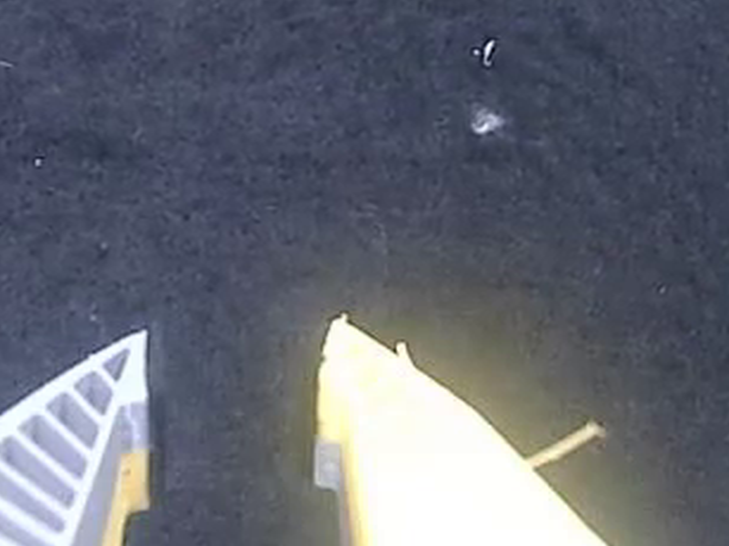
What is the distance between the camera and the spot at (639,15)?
Close to 26.6cm.

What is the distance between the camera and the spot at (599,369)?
Close to 22.7cm.

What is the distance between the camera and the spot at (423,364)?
Close to 21.0cm.

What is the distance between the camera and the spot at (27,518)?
Close to 10.5cm.

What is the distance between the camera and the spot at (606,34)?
Close to 26.0cm.

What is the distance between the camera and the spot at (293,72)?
Close to 21.9cm.

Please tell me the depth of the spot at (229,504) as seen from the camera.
Somewhere near 18.5cm.

